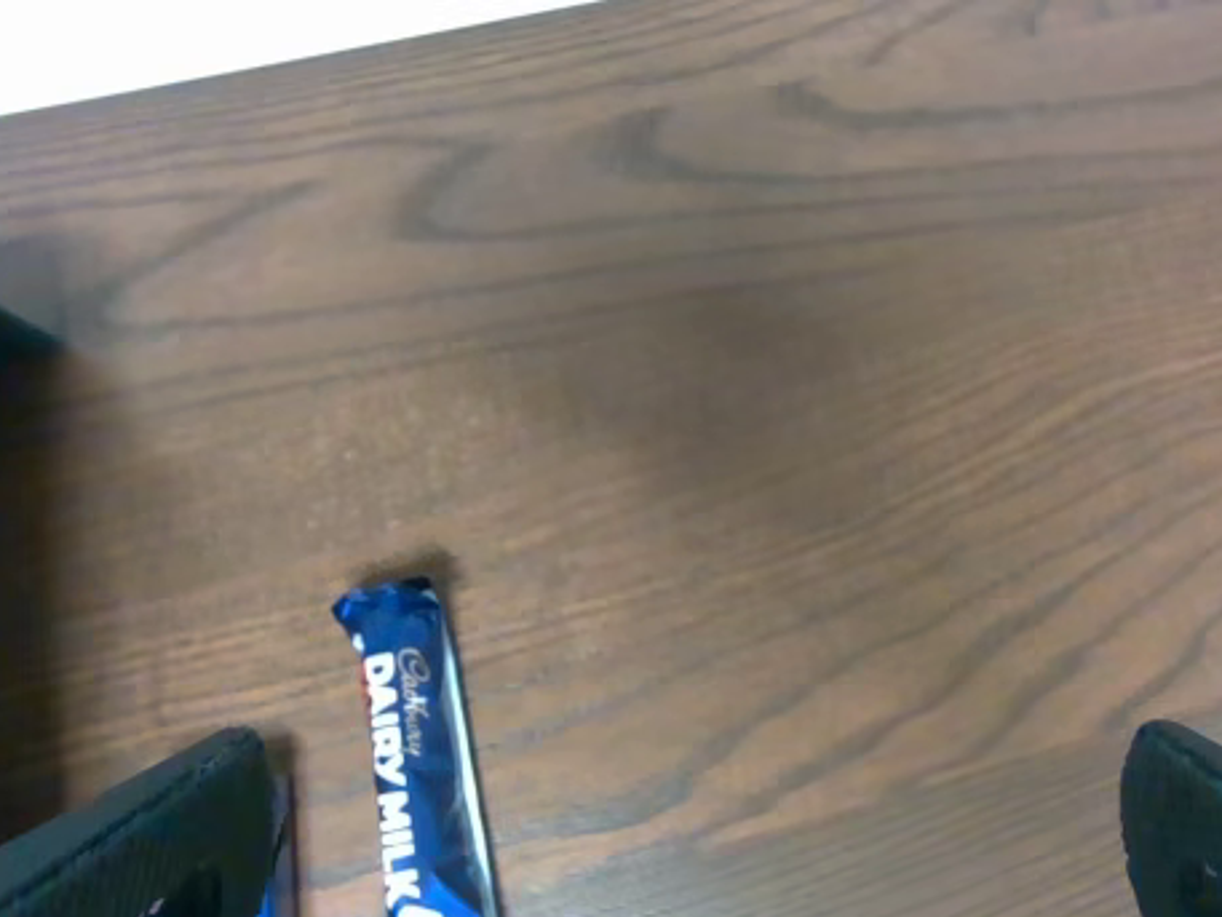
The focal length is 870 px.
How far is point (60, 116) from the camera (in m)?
0.365
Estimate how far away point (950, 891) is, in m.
0.283
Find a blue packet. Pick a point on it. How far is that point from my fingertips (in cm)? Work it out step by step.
Where the fingertips would meet: at (682, 795), depth ≈ 9.5 cm
Blue packet: at (439, 886), depth ≈ 25.7 cm
Ahead = object depth - fingertip depth = 25.7 - 9.5 = 16.2 cm
Right of the fingertips ≈ -7.3 cm
Down from the fingertips ≈ 8.7 cm
Straight-line distance = √(ahead² + right² + down²) = √(16.2² + (-7.3)² + 8.7²) = 19.8 cm
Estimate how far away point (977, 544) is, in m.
0.318
